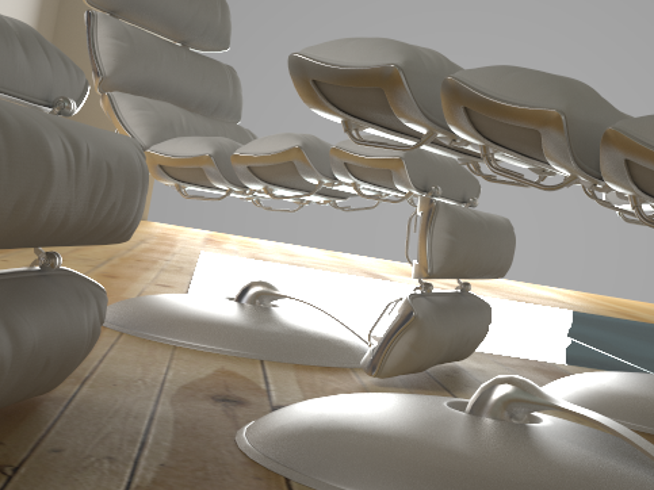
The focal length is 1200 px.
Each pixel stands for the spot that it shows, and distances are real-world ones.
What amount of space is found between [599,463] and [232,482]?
0.36 metres

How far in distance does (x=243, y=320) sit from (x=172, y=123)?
0.36m

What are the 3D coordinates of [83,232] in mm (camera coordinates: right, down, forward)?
(-227, -13, 1160)

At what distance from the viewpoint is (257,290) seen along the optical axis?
2190 millimetres

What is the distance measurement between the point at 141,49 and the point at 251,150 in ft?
1.03

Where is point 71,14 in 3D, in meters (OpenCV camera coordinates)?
(-1.55, -1.42, 7.50)

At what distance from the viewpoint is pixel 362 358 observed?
2084 mm

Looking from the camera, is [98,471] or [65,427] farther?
[65,427]

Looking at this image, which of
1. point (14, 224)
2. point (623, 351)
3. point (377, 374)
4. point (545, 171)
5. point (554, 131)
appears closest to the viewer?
point (14, 224)

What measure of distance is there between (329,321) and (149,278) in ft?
3.67

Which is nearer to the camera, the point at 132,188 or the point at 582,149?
the point at 582,149

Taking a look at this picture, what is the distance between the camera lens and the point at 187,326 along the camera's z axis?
2008mm

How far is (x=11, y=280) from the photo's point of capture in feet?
3.85

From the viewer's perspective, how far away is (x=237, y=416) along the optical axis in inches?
56.4

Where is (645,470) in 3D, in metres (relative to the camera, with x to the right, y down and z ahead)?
(0.32, 0.23, 1.21)

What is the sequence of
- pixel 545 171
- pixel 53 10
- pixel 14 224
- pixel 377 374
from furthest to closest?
1. pixel 53 10
2. pixel 377 374
3. pixel 545 171
4. pixel 14 224

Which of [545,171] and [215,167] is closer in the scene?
[545,171]

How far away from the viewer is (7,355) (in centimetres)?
106

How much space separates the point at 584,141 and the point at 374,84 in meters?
0.20

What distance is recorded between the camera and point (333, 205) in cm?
236

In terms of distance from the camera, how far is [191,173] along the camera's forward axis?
2005mm

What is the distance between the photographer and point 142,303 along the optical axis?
2.13 meters

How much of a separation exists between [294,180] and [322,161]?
63mm
